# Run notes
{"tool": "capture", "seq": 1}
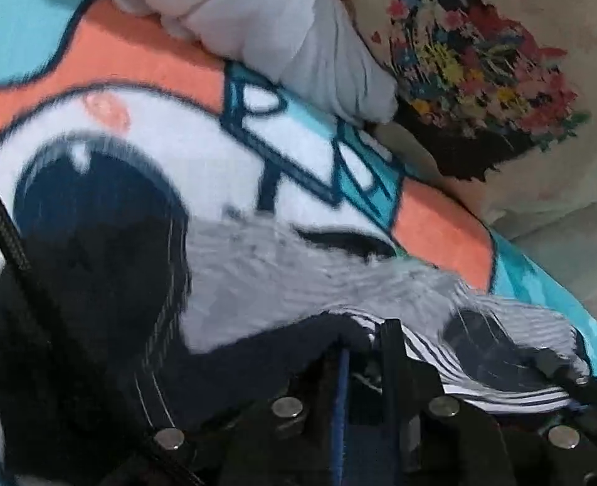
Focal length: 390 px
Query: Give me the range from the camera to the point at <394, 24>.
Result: around 224 millimetres
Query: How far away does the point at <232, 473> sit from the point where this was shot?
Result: around 63 millimetres
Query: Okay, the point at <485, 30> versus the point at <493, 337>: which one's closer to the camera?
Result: the point at <485, 30>
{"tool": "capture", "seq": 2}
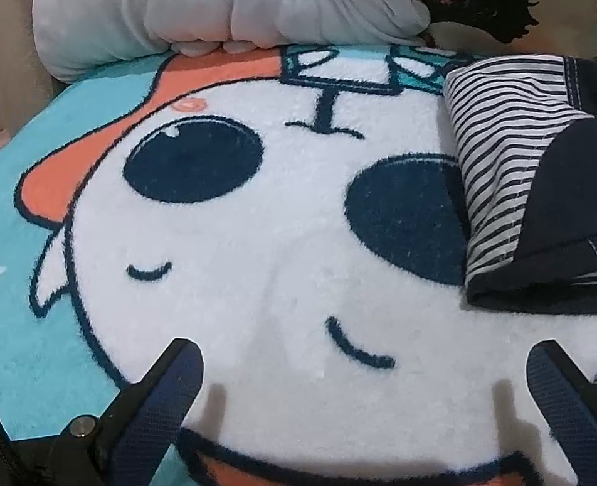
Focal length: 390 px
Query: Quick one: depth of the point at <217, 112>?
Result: around 279 millimetres
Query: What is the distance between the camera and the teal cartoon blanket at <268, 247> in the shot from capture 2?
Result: around 189 millimetres
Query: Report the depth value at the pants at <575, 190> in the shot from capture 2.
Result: around 132 millimetres
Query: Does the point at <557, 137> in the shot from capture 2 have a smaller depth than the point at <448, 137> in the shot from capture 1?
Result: yes
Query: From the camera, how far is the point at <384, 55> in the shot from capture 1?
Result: around 250 millimetres
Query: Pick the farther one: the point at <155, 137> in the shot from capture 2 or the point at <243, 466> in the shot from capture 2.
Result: the point at <155, 137> in the shot from capture 2
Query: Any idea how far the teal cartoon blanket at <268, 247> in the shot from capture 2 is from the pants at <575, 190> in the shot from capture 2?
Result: around 146 millimetres
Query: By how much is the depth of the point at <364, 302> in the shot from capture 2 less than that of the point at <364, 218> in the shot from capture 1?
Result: 108 millimetres
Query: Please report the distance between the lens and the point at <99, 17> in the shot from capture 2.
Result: around 298 millimetres
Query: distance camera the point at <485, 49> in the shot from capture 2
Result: around 281 millimetres
